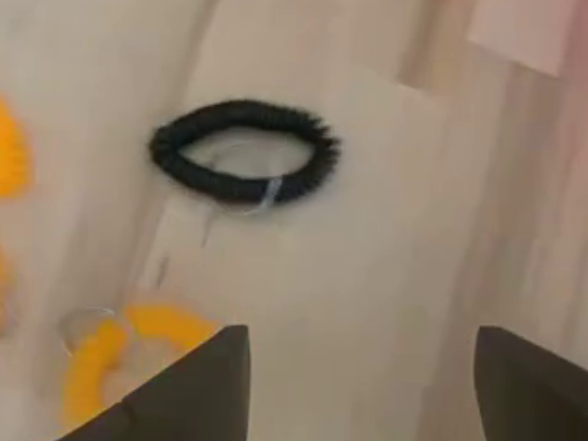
Q1. Left/right offset of the orange keychain at (122, 357) with respect to the end effector?
A1. 7.2cm to the left.

Q2. How far to the left or right of where the gripper is pointing is the black keychain at (245, 155)?
A2. 3.4cm to the left.

Q3. The orange keychain at (122, 357): how far in front of the fingers, along the direction the hand points?
A3. Approx. 7.1cm.

